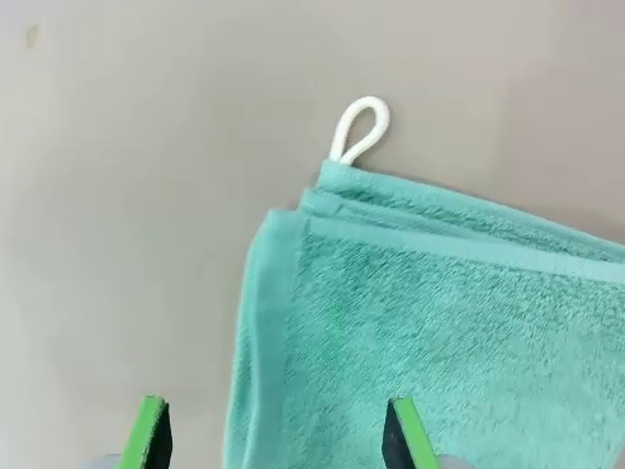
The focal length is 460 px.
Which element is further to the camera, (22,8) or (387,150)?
(22,8)

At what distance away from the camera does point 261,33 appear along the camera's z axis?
204 millimetres

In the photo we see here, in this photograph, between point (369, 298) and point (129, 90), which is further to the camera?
point (129, 90)

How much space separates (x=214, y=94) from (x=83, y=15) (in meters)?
0.125

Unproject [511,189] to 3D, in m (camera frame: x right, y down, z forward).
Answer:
(0.080, -0.019, 0.173)

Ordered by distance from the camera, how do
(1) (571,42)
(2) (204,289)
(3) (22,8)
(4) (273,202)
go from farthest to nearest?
1. (3) (22,8)
2. (2) (204,289)
3. (4) (273,202)
4. (1) (571,42)

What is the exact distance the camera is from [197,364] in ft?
0.790

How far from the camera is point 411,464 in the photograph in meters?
0.098

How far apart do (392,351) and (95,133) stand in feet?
0.680

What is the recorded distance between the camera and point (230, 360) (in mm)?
232

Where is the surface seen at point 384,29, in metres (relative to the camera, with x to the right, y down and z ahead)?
(0.032, -0.089, 0.184)

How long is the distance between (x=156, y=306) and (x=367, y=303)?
0.420 ft

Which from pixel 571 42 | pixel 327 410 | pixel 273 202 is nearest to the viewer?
pixel 571 42

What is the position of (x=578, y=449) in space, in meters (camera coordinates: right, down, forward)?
(0.119, 0.091, 0.161)

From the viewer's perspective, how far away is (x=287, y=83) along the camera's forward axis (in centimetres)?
20.3

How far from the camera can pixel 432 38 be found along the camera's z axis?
6.96 inches

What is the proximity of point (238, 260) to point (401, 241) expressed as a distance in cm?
8.5

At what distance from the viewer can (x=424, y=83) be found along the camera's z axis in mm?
181

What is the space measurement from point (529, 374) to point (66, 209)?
277 millimetres

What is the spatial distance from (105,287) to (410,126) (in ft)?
0.653

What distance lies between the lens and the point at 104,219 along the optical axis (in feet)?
0.834

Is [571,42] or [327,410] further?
[327,410]

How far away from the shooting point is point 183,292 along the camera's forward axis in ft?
0.781
